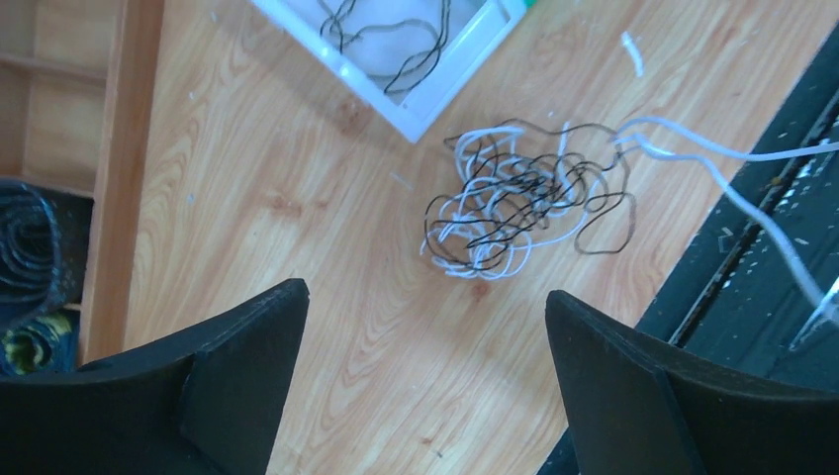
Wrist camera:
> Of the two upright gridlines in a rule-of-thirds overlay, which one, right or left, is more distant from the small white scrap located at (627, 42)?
left
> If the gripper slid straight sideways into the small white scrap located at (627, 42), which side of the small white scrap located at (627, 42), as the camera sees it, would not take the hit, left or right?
right
